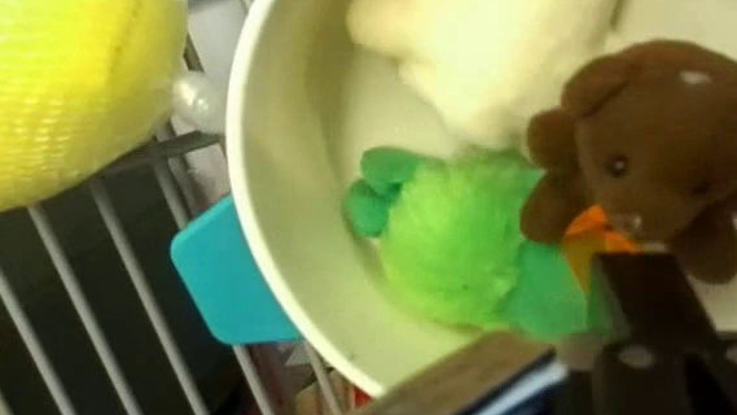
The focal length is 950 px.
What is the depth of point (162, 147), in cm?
23.1
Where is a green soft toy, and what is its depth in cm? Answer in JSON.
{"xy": [481, 279], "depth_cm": 21.6}
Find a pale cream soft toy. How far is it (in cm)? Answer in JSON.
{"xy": [486, 16], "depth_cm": 20.2}
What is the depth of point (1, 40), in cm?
19.1
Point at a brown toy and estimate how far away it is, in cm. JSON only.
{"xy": [659, 139], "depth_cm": 16.3}
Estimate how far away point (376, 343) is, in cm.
20.8
